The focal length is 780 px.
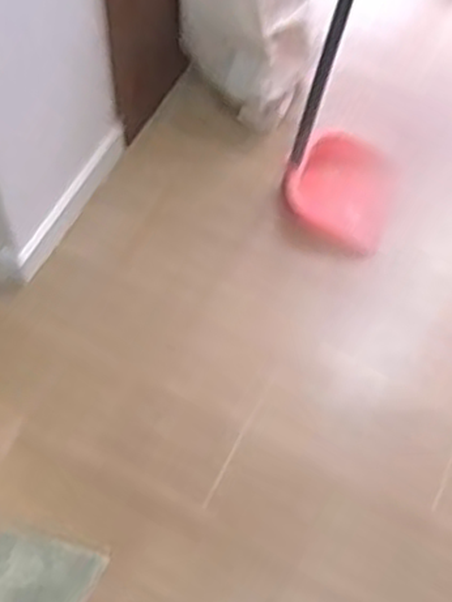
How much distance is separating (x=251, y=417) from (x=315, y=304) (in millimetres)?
293

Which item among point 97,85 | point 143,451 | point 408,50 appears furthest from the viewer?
point 408,50

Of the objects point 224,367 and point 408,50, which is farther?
point 408,50

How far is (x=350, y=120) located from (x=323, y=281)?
0.554 meters

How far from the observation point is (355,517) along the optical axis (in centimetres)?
144.3

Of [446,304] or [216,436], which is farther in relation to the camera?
[446,304]

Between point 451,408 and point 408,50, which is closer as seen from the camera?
point 451,408

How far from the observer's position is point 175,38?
6.034 feet

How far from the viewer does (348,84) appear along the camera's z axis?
2096mm

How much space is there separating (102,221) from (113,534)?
0.672 m

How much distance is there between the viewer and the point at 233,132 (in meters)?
1.946

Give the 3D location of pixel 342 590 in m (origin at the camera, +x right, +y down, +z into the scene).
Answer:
(0.213, 0.529, 1.406)

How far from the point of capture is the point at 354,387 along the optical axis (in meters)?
1.574

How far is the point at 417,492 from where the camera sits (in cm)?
146.9

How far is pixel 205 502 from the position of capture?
145.5 centimetres

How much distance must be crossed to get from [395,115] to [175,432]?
1.077 metres

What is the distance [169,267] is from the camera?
5.403ft

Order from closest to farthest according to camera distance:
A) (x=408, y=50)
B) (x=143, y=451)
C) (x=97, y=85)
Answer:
(x=143, y=451)
(x=97, y=85)
(x=408, y=50)

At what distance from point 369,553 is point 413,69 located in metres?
1.340

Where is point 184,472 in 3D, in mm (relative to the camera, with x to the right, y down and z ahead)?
(-79, 330, 1480)

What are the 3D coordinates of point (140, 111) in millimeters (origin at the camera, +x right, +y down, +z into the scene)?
(-211, -465, 1921)

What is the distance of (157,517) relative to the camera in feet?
4.755

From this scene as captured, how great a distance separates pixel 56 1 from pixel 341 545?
3.811 ft
